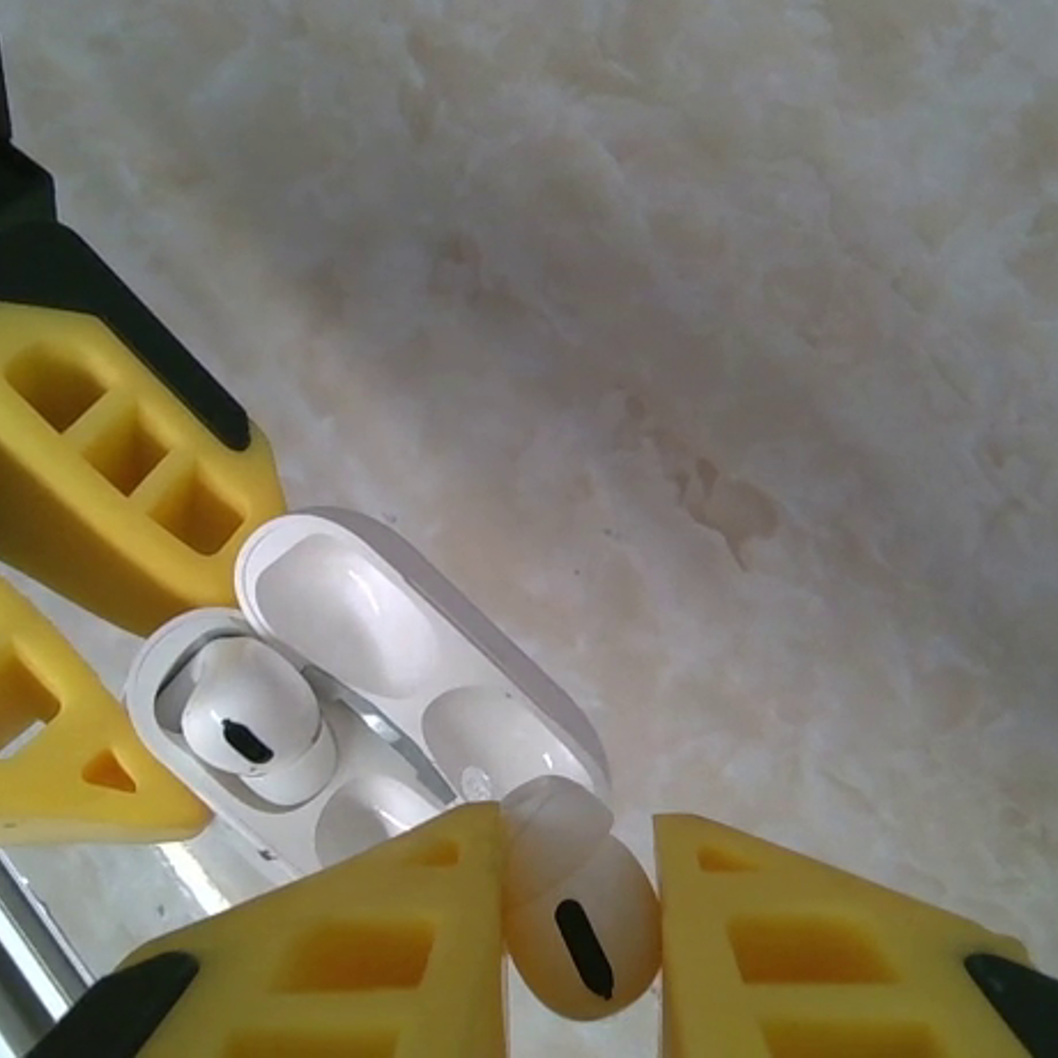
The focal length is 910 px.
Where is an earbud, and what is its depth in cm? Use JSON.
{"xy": [254, 725], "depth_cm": 10.7}
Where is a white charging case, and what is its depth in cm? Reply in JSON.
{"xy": [412, 672], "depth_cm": 11.7}
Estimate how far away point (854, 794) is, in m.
0.328
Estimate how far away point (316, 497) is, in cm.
33.9
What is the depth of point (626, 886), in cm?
8.6
